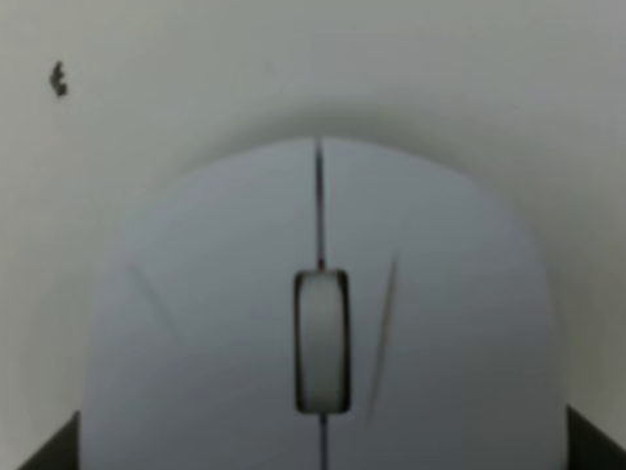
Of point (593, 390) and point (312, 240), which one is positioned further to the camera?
point (593, 390)

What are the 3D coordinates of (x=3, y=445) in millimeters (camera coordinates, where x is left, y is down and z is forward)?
(49, 33, 127)

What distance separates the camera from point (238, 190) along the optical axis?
0.097 metres

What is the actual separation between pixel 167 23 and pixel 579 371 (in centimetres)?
8.1

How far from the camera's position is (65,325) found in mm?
122

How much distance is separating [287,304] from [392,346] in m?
0.013

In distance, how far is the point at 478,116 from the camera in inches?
4.50

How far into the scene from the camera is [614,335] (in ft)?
0.407

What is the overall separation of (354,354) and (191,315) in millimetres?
20

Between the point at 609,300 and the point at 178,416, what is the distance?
6.8 cm

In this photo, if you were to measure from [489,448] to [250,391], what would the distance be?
2.9cm

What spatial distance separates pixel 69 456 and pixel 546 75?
0.084m

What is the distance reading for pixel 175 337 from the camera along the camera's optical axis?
0.308 ft

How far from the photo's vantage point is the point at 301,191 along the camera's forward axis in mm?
96

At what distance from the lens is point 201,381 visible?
0.306 ft

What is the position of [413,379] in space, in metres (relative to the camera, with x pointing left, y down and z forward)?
(-0.012, 0.017, 0.094)

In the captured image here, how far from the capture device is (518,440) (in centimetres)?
9.5

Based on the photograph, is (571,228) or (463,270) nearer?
(463,270)

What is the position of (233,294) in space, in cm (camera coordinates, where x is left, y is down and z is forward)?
(0.9, 0.7, 9.4)

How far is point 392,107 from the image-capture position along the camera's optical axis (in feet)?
0.373
